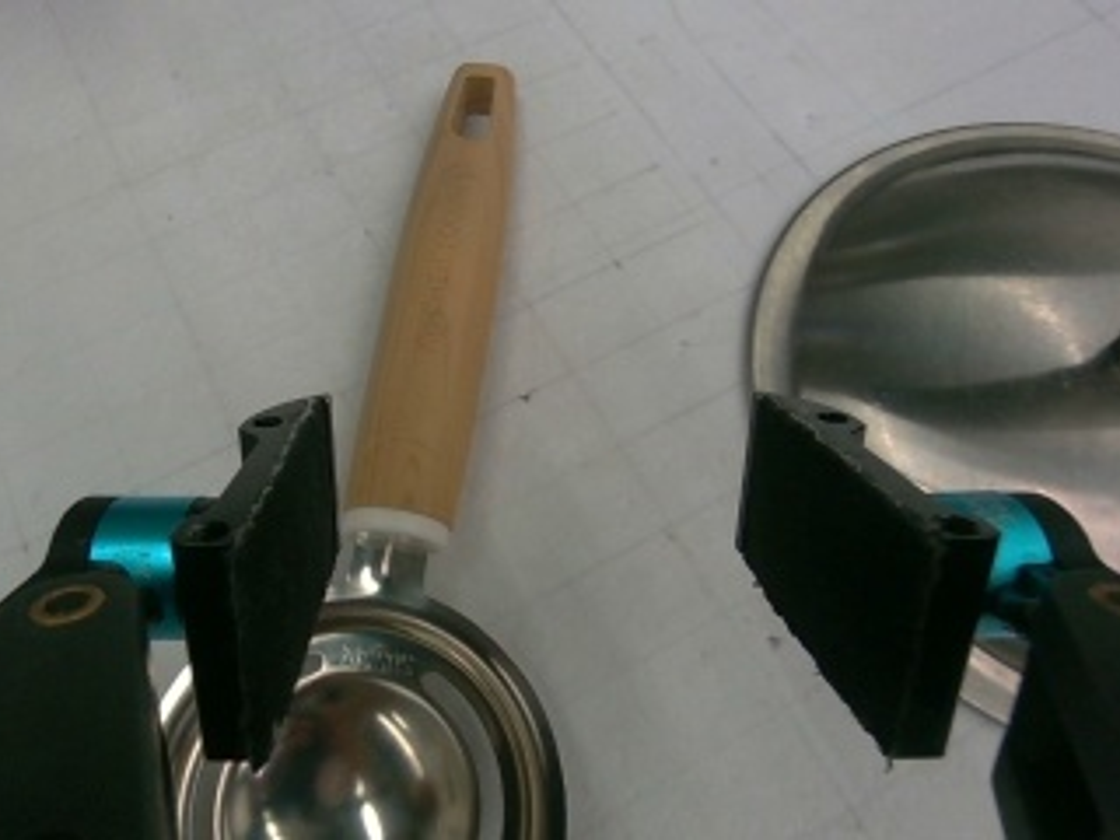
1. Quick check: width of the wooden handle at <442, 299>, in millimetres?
Approx. 21 millimetres.
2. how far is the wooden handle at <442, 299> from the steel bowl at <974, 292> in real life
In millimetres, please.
Approx. 117 millimetres.
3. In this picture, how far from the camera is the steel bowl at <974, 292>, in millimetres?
Approx. 166 millimetres.
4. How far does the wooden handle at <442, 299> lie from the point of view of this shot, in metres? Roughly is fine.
Approx. 0.16 metres.
